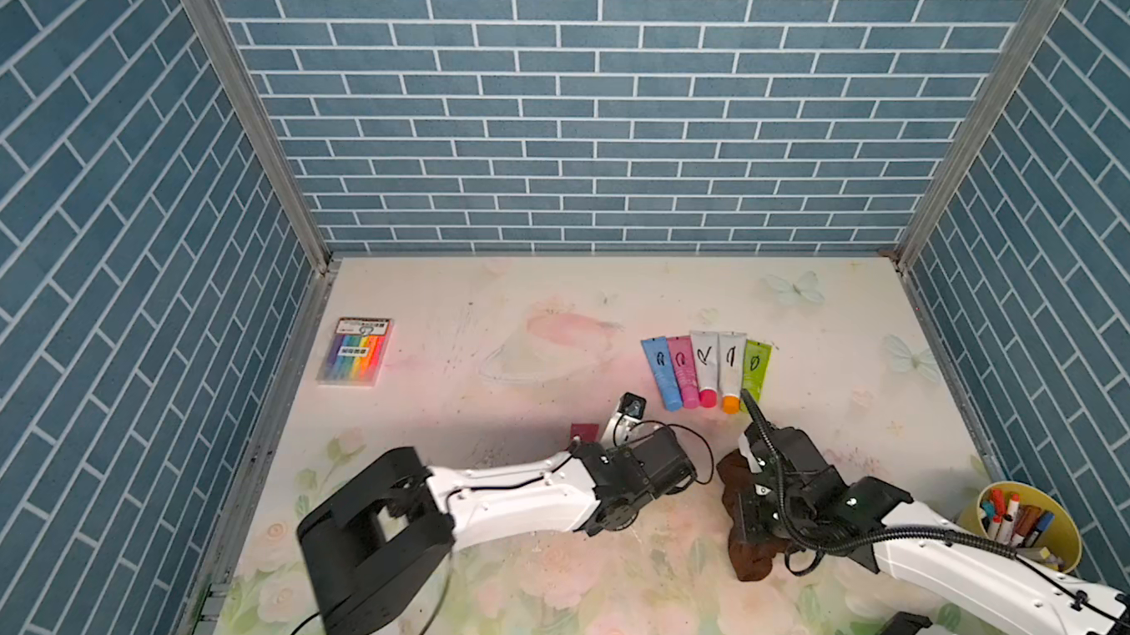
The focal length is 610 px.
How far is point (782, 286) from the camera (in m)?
1.199
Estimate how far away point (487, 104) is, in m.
1.012
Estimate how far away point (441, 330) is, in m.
1.112
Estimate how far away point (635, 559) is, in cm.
85.7
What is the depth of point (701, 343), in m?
1.084
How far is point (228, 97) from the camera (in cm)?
96.3
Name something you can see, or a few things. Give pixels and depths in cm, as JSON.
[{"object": "white orange-capped toothpaste tube", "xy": [732, 345], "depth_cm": 107.4}, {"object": "white pink-capped toothpaste tube", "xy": [704, 344], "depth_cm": 108.3}, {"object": "rainbow highlighter pen pack", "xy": [355, 355], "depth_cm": 106.3}, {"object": "magenta toothpaste tube", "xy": [681, 346], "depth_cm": 108.7}]
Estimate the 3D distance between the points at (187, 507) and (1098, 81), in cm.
136.7
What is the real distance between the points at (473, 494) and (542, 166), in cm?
72.9
